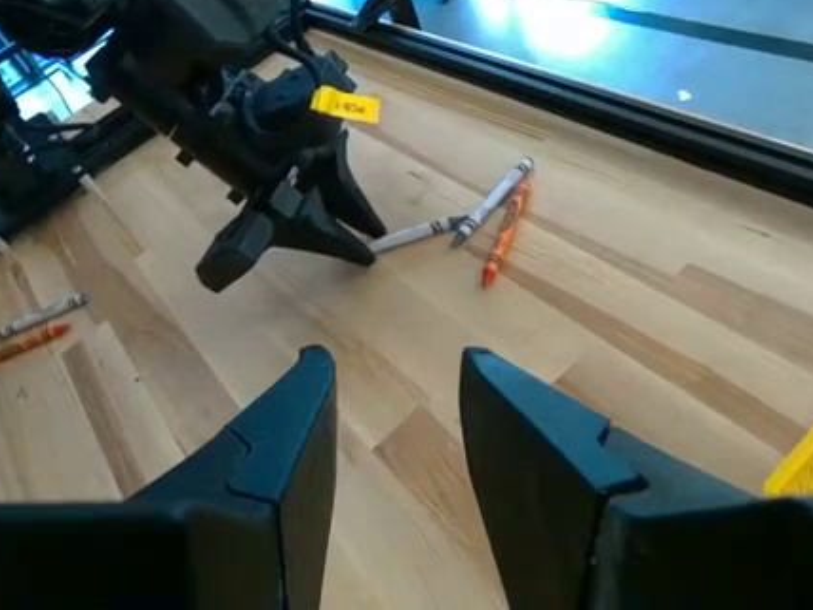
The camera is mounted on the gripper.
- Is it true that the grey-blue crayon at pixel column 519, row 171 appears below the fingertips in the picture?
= no
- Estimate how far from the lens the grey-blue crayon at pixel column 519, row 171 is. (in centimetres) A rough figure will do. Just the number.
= 44
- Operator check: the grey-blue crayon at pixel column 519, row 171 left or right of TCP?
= right
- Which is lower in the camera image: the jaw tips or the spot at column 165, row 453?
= the spot at column 165, row 453
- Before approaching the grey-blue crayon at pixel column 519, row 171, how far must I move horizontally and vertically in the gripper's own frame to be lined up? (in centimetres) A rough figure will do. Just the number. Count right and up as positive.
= (11, -4)
